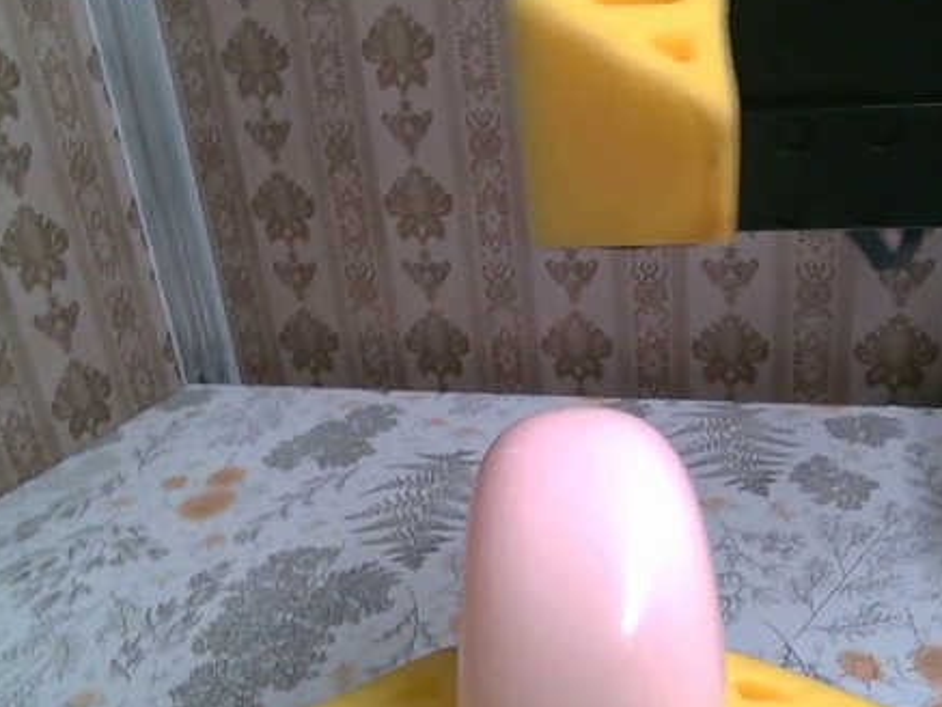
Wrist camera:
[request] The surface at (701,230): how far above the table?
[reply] 26.7 centimeters
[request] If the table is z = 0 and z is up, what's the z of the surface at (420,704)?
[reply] 23.3 centimeters
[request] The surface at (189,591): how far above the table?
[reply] 0.0 centimeters
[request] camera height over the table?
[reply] 28.7 centimeters
